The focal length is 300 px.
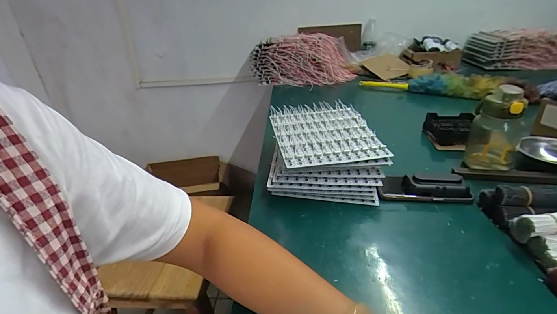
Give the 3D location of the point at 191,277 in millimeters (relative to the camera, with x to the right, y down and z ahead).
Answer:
(-195, 269, 665)

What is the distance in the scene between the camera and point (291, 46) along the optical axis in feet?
4.058

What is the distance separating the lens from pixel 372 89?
3.832 feet

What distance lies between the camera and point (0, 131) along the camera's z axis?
0.179 meters

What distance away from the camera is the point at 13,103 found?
0.659 feet

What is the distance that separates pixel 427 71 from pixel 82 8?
149.1 cm

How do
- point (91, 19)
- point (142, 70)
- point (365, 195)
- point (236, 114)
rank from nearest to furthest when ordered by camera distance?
point (365, 195)
point (91, 19)
point (142, 70)
point (236, 114)

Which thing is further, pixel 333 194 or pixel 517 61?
pixel 517 61

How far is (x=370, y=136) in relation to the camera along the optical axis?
606 mm

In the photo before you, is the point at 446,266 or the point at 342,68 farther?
the point at 342,68

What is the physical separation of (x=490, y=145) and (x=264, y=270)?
0.565m

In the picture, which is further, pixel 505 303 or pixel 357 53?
pixel 357 53

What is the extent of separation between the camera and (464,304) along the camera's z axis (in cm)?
36.2

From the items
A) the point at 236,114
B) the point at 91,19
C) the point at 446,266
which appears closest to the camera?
the point at 446,266

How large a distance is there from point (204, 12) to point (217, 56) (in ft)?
0.641

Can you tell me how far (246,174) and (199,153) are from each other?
0.971ft

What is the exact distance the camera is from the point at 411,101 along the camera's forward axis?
109.4 cm

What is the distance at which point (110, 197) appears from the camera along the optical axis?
248 mm

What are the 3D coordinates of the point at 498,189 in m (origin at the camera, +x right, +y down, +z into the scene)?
(0.360, 0.054, 0.488)

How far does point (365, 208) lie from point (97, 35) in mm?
1481

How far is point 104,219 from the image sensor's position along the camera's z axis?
243 millimetres

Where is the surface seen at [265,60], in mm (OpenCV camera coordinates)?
(-56, -409, 1266)

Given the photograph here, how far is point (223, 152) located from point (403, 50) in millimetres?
1071
